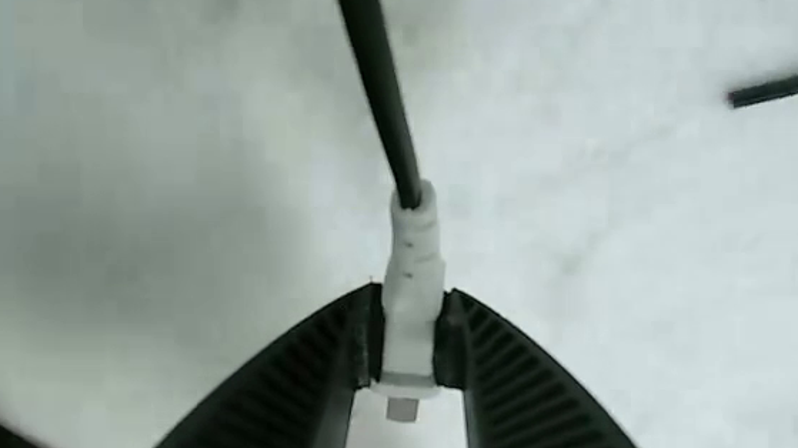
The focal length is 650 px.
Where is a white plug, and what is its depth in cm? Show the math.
Pixel: (411, 371)
Edge pixels: (382, 299), (441, 303)
Size in pixels = √((441 − 382)² + (303 − 299)²) = 59 px
Actual size ≈ 1.1 cm
Depth = focal length × actual size ÷ size in pixels = 650 × 1.1 ÷ 59 = 12.1 cm
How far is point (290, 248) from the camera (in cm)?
18.0
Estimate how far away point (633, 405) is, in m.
0.194
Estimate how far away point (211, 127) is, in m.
0.169
